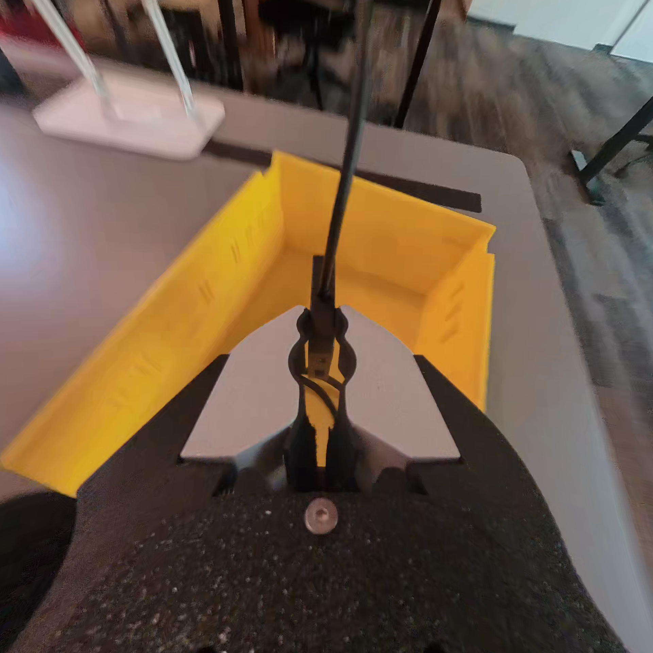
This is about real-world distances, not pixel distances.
[request] Please compute the straight-line distance between the spot at pixel (87, 65) and the spot at pixel (341, 256). Use a full sentence.
[reply] The spot at pixel (87, 65) and the spot at pixel (341, 256) sit about 18.8 inches from each other.
[request] Distance of the spot at pixel (421, 366) from the lens? Use a full sentence.
[reply] The estimated depth of the spot at pixel (421, 366) from the camera is 3.6 inches.
[request] Please verify whether the lens is less than 28 inches from the spot at pixel (87, 65).
[reply] yes
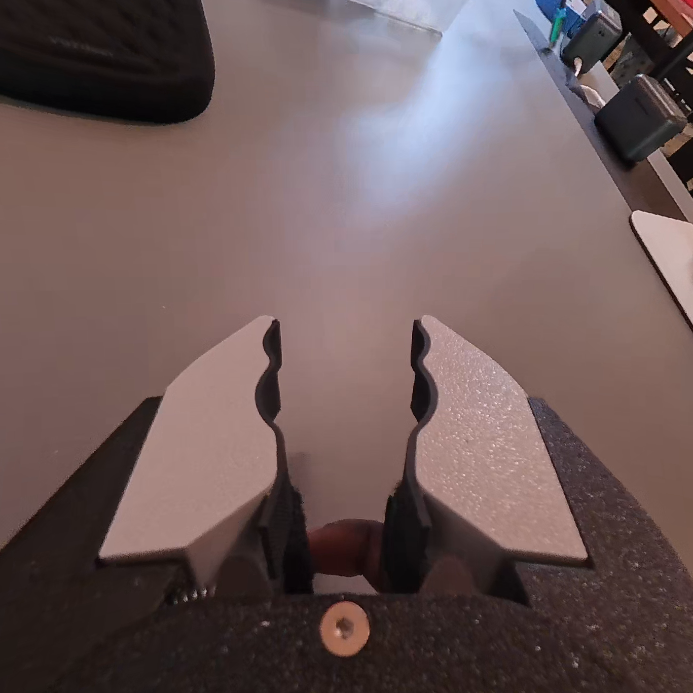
[request] Please compute the straight-line distance between the spot at pixel (314, 475) and the spot at pixel (10, 19). Use a full sentence.
[reply] The spot at pixel (314, 475) and the spot at pixel (10, 19) sit about 9.1 inches from each other.
[request] Distance of the spot at pixel (180, 234) from the lens? Use a full sentence.
[reply] The estimated depth of the spot at pixel (180, 234) from the camera is 7.4 inches.
[request] Please verify whether the lens is less than 6.3 inches from the spot at pixel (226, 87).
[reply] no
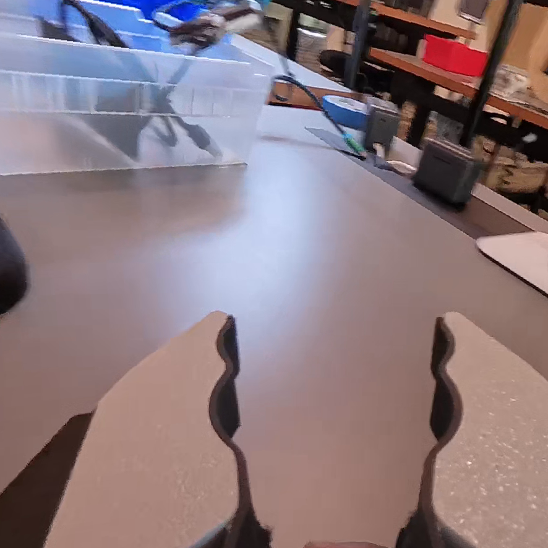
[request] Please compute the straight-line distance between the spot at pixel (463, 450) and the spot at pixel (257, 174). Use a full sentence.
[reply] The spot at pixel (463, 450) and the spot at pixel (257, 174) sit about 20.1 inches from each other.
[request] Distance of the spot at pixel (23, 518) from the lens? Use a full sentence.
[reply] The estimated depth of the spot at pixel (23, 518) from the camera is 2.9 inches.
[request] Please verify whether the lens is less than 8.6 inches from the spot at pixel (243, 327).
[reply] no
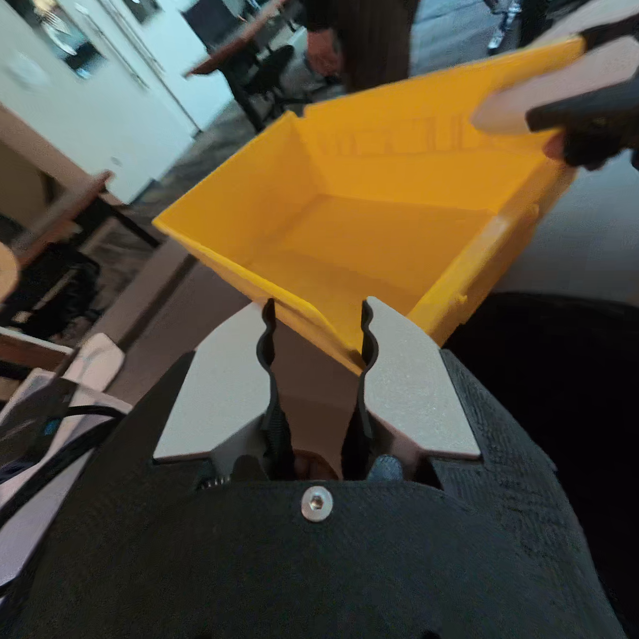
[request] Please compute the straight-line distance between the spot at pixel (236, 109) and the spot at pixel (162, 283). Use a full sentence.
[reply] The spot at pixel (236, 109) and the spot at pixel (162, 283) sit about 186.0 inches from each other.
[request] Distance of the spot at pixel (236, 109) from the lens? Use a full sentence.
[reply] The estimated depth of the spot at pixel (236, 109) from the camera is 156.2 inches.
[request] Please verify whether the lens is less than 3 inches from the spot at pixel (601, 471).
[reply] no
